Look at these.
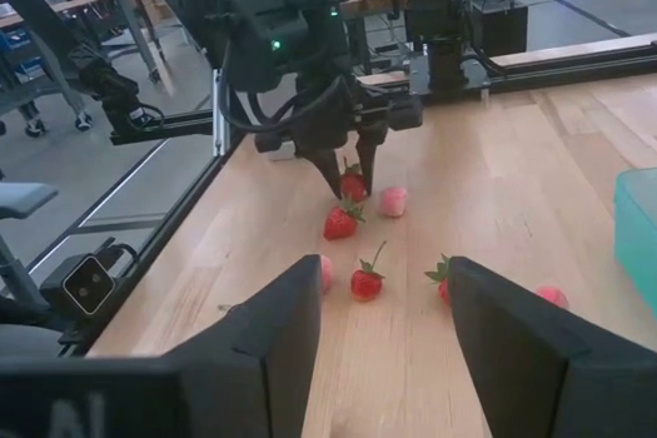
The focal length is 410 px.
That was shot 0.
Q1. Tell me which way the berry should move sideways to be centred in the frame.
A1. Left.

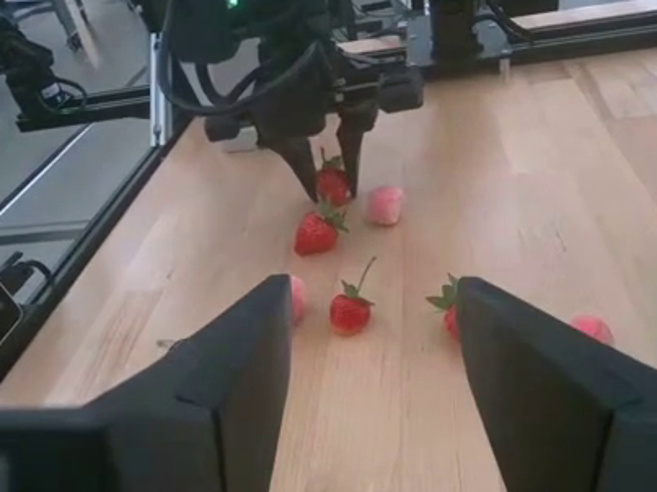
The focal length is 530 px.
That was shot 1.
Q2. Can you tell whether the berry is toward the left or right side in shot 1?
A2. Right.

